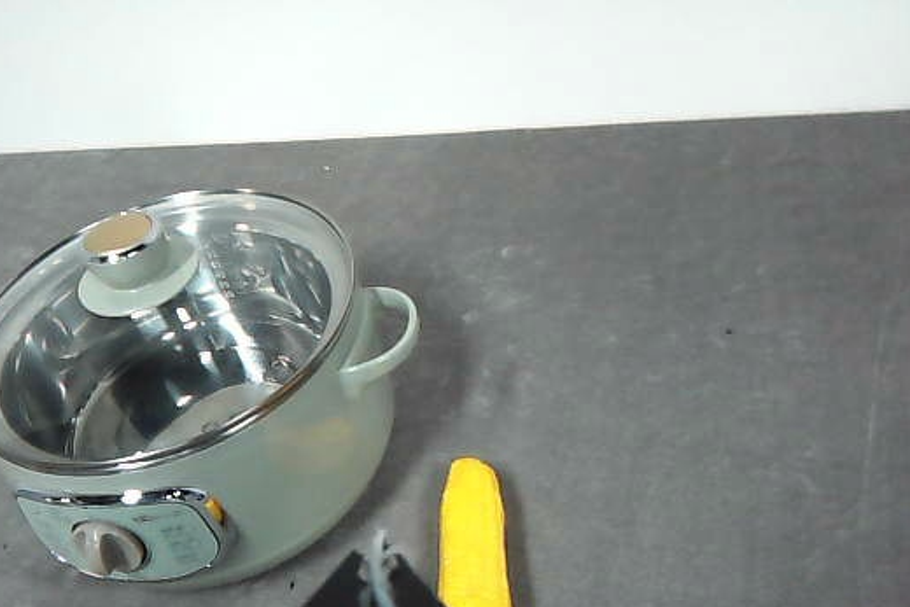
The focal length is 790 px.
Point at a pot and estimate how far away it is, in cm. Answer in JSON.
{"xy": [182, 392], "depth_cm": 56.4}
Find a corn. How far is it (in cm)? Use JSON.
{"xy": [475, 550], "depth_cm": 43.4}
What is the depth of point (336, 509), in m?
0.471
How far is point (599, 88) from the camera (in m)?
0.726
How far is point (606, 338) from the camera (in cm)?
57.1
